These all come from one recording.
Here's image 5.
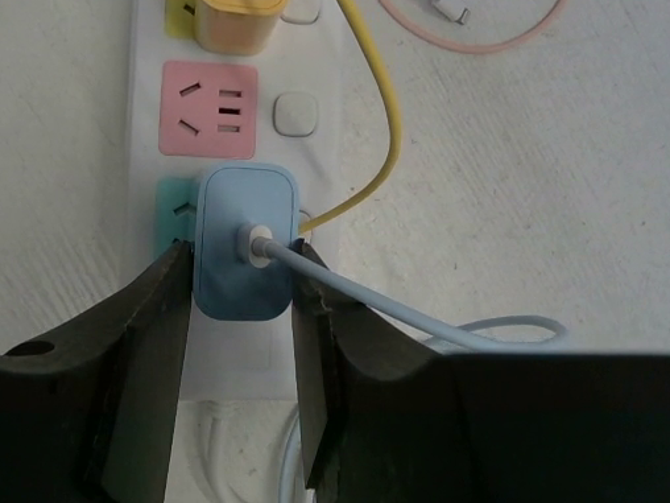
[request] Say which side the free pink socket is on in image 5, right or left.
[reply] Left
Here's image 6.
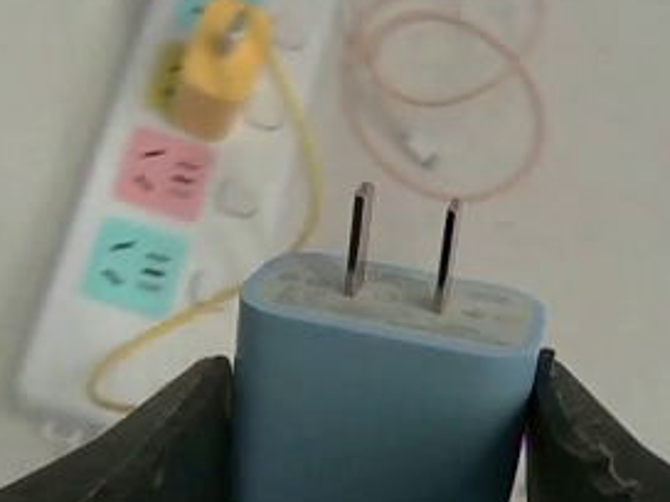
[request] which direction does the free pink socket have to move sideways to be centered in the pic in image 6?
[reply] Right
